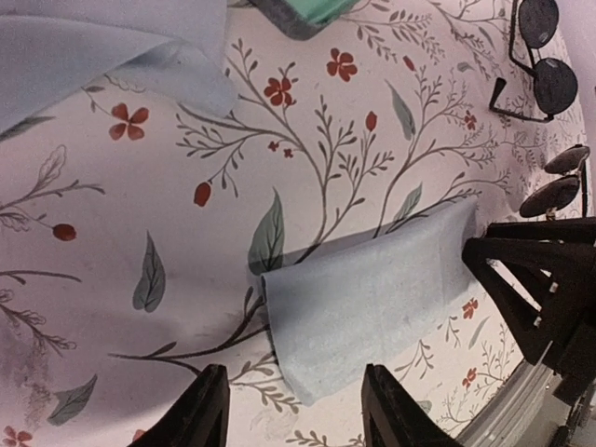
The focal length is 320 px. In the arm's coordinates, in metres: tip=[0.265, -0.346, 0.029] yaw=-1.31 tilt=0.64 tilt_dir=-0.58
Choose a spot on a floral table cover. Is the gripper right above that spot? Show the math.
Floral table cover: at (142, 200)
Where the gripper would land: (263, 348)
Gap right in the image ≈ -0.042 m
Gap up in the image ≈ 0.059 m
Image right, in the arm's axes = (cos(yaw), sin(yaw)) = (cos(-1.31), sin(-1.31)) = (0.258, -0.966)
Image up, in the arm's axes = (-sin(yaw), cos(yaw)) = (0.966, 0.258)
Move = gap right * image right + gap up * image up = -0.042 * (0.258, -0.966) + 0.059 * (0.966, 0.258) = (0.046, 0.056) m
New position = tip + move = (0.265, -0.346) + (0.046, 0.056) = (0.311, -0.290) m
Length of the move = sqrt(0.046^2 + 0.056^2) = 0.072 m
Lined up (within 0.02 m)? 0.072 >= 0.02, so no
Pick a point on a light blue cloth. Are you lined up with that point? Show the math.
Light blue cloth: at (350, 307)
Where the gripper would land: (263, 348)
Gap right in the image ≈ 0.041 m
Gap up in the image ≈ 0.011 m
Image right, in the arm's axes = (cos(yaw), sin(yaw)) = (cos(-1.31), sin(-1.31)) = (0.258, -0.966)
Image up, in the arm's axes = (-sin(yaw), cos(yaw)) = (0.966, 0.258)
Move = gap right * image right + gap up * image up = 0.041 * (0.258, -0.966) + 0.011 * (0.966, 0.258) = (0.021, -0.037) m
New position = tip + move = (0.265, -0.346) + (0.021, -0.037) = (0.286, -0.383) m
Length of the move = sqrt(0.021^2 + (-0.037)^2) = 0.043 m
Lined up (within 0.02 m)? 0.043 >= 0.02, so no
